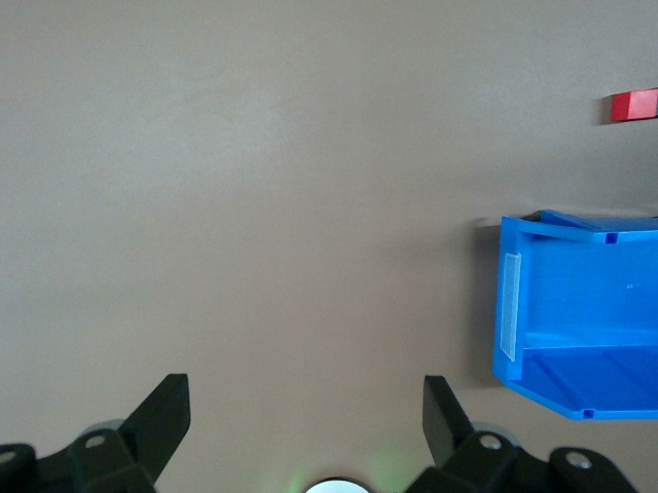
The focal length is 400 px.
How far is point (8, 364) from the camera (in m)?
0.668
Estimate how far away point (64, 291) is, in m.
0.632
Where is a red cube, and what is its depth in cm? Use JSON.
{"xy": [635, 105], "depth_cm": 48.9}
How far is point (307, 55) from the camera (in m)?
0.531
